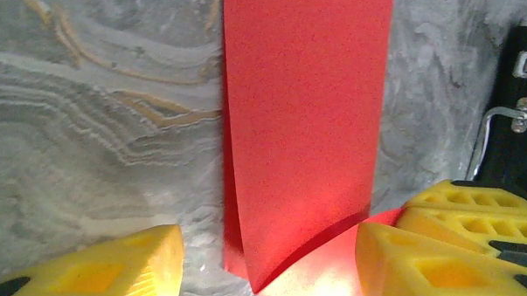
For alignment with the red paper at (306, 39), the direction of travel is right.
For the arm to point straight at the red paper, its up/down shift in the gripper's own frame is 43 millimetres up.
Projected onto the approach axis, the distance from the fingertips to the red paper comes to 55 millimetres.
